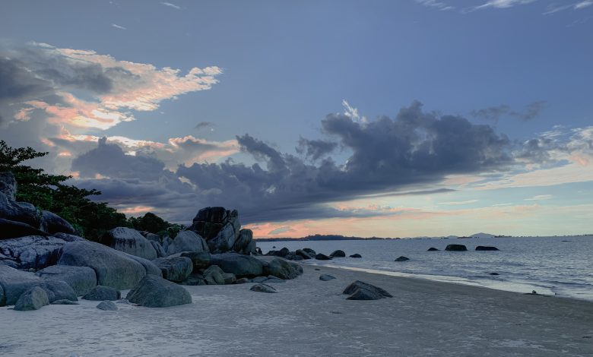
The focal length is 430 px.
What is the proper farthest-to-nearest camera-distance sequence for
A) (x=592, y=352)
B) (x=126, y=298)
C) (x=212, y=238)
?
(x=212, y=238) > (x=126, y=298) > (x=592, y=352)

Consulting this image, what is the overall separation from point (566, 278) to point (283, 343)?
3061 centimetres

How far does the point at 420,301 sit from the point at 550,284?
16.1 metres

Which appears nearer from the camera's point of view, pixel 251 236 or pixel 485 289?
pixel 485 289

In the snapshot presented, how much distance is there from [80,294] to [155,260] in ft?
21.4

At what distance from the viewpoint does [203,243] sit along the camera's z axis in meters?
37.1

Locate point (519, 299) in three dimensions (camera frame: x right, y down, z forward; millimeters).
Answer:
(9174, 4986, 17594)

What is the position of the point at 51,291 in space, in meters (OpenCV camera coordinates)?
(-7.47, 3.44, 13.04)

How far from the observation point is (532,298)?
18.3 m

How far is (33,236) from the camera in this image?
1794cm

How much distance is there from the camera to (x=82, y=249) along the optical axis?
16.7 m

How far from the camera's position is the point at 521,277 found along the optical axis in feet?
105

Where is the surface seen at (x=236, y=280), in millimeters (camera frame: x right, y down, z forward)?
(-3136, 5373, 22484)

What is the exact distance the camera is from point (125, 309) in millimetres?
12477

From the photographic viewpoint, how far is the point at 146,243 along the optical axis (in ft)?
85.0

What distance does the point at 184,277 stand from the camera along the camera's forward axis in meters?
21.3

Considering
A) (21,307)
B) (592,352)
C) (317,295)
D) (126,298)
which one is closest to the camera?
(592,352)

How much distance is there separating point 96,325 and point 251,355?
14.8 ft

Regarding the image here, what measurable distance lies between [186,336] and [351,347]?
11.5ft

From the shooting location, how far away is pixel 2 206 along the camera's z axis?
60.6 feet

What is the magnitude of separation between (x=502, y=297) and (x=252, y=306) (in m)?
11.1

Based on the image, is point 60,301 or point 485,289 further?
point 485,289

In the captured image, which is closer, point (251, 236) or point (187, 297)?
point (187, 297)
